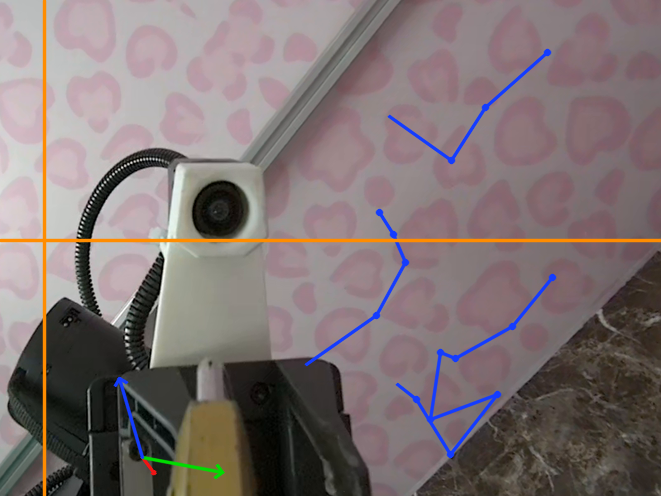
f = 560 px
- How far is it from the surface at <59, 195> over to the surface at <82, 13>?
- 7.7 in.
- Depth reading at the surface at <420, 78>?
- 26.7 in.
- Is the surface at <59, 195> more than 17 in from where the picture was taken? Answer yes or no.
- Yes.
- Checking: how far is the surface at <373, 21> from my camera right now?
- 24.5 in.
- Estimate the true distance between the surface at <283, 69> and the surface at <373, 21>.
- 4.1 in.
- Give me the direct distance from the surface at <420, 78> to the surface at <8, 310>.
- 22.0 in.
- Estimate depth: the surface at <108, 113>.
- 24.2 in.
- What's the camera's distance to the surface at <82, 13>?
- 23.3 in.
